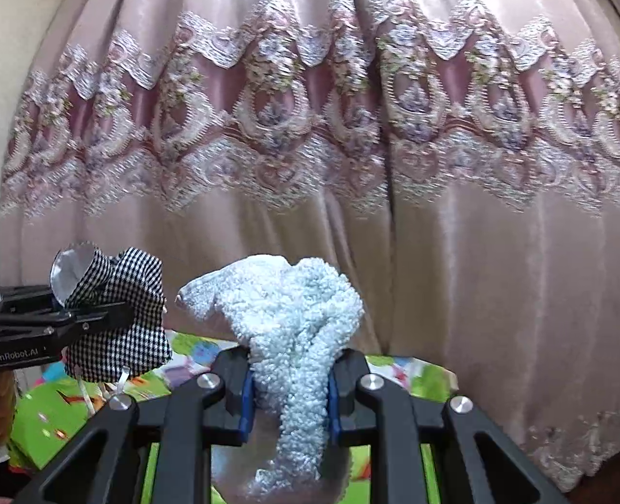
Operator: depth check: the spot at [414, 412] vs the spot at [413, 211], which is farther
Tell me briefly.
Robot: The spot at [413, 211] sits farther back.
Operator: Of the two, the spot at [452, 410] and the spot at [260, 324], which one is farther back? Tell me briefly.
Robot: The spot at [260, 324] is the more distant one.
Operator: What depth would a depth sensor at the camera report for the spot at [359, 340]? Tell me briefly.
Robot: I'd estimate 79.7 centimetres.
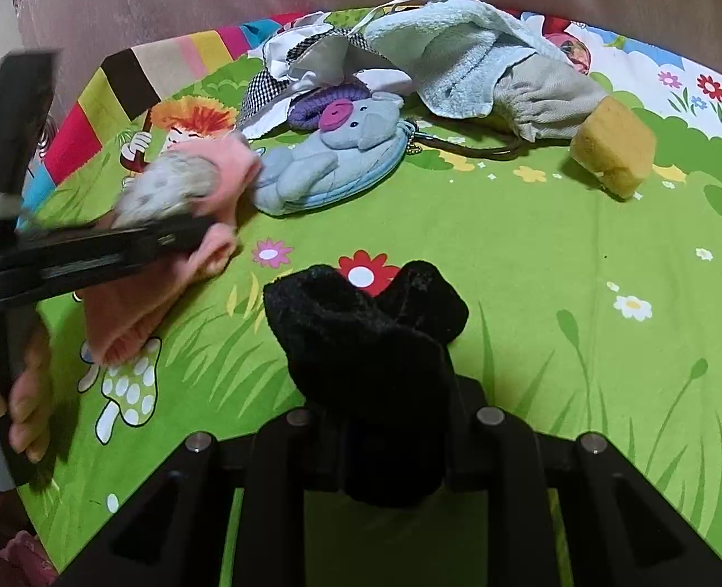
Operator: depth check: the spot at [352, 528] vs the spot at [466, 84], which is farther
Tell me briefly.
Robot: The spot at [466, 84] sits farther back.
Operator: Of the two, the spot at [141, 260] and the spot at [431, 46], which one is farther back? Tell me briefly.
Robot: The spot at [431, 46] is the more distant one.
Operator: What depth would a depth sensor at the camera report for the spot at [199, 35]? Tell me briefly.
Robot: I'd estimate 31.7 centimetres.
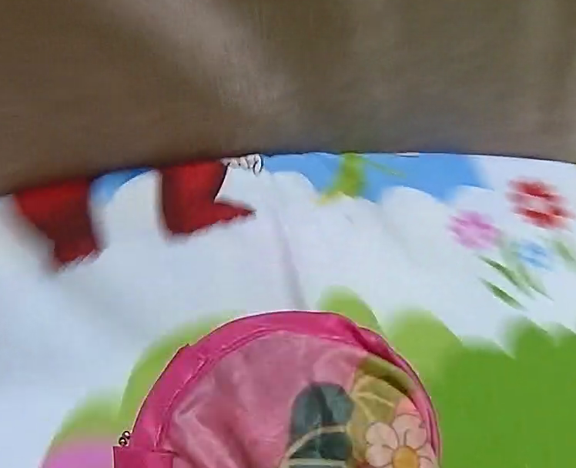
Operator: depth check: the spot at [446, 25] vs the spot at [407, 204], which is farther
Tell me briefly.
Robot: The spot at [407, 204] sits farther back.
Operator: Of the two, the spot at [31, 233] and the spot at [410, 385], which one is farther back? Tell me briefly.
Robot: The spot at [31, 233] is the more distant one.
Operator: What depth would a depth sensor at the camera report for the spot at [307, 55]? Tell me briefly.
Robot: I'd estimate 21.5 centimetres.
